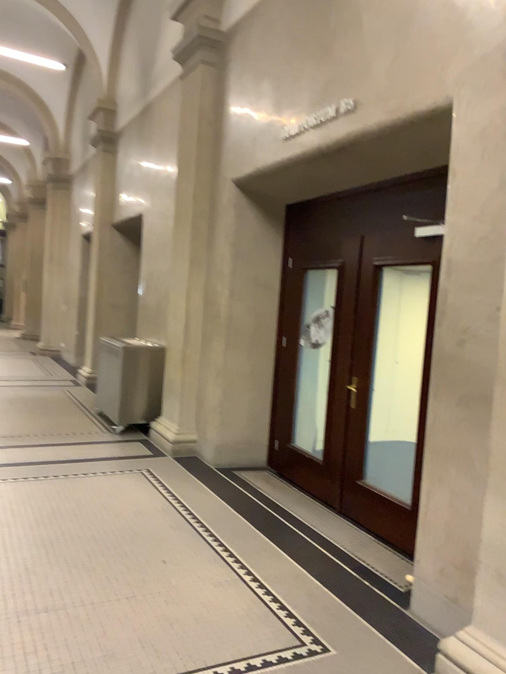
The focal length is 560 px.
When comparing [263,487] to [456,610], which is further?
[263,487]

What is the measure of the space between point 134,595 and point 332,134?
3.11 m

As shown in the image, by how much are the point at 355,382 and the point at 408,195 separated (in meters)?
1.44

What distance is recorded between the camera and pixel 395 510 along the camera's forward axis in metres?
3.95

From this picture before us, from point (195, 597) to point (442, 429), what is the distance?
157 cm

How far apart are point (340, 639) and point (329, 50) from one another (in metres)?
3.67

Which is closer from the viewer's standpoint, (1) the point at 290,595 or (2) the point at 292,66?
(1) the point at 290,595

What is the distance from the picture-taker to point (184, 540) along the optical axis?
3688 mm

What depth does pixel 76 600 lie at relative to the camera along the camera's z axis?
2.88 m

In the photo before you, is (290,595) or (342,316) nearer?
(290,595)

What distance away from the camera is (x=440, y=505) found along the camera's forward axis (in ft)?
9.28

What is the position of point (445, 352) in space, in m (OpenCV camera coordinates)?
(0.99, 0.12, 2.87)

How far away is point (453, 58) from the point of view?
9.54 ft

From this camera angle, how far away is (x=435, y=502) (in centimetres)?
286

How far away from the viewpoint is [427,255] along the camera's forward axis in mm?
3752

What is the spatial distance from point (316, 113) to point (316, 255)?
4.17 ft

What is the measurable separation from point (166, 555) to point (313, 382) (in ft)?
6.74

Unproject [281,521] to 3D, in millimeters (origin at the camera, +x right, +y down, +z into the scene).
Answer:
(220, 1408, 4125)

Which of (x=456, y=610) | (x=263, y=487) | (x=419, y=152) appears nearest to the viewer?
(x=456, y=610)

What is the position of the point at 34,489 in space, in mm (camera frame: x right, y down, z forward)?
(-1682, 1238, 4344)

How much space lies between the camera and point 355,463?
14.3 feet

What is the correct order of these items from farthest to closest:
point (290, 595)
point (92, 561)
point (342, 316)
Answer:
point (342, 316) → point (92, 561) → point (290, 595)

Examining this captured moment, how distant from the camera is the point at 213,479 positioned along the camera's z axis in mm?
4973
